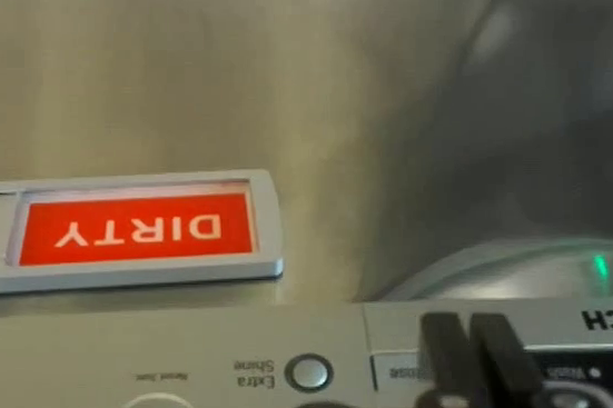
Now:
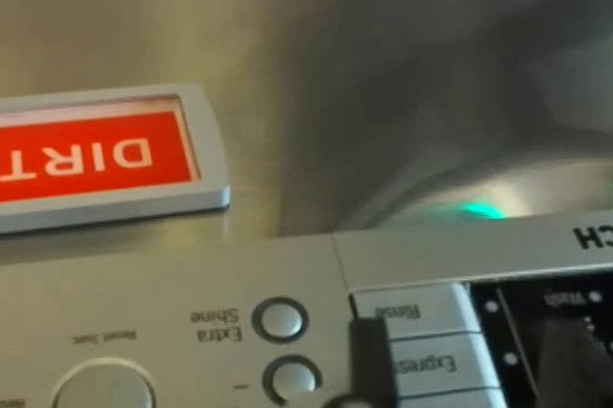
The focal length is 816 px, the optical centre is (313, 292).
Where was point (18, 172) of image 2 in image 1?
[110, 238]
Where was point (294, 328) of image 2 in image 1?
[319, 381]
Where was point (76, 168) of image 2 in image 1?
[157, 237]
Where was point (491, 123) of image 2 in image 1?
[526, 215]
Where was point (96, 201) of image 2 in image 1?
[170, 265]
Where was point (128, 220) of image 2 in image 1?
[194, 282]
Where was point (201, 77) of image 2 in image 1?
[272, 164]
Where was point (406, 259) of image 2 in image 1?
hidden
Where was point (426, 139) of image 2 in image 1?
[464, 226]
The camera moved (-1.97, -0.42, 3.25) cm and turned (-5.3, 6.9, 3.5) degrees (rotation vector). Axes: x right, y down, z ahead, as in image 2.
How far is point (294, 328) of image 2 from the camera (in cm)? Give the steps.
In image 1: (319, 381)
Lens distortion: small
With the camera's turn undone = (319, 381) rotated by (5.3, -6.9, -3.5) degrees = (224, 308)
Shift in x = 224 - 294 = -70 px
Pixels from centre = 224 - 313 = -89 px
Depth = (focal length * move right - pixels from centre * move ahead) / shift = (816 * (-1.97) - (-89) * 3.25) / (-70) = (-1607.52 - (-289.25)) / (-70) = -1318.27 / (-70) = 18.8 cm
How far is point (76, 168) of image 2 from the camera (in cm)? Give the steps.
In image 1: (157, 237)
Lens distortion: small
With the camera's turn undone = (157, 237) rotated by (5.3, -6.9, -3.5) degrees = (44, 171)
Shift in x = 44 - 76 = -32 px
Pixels from centre = 44 - 313 = -269 px
Depth = (focal length * move right - pixels from centre * move ahead) / shift = (816 * (-1.97) - (-269) * 3.25) / (-32) = (-1607.52 - (-874.25)) / (-32) = -733.27 / (-32) = 22.9 cm
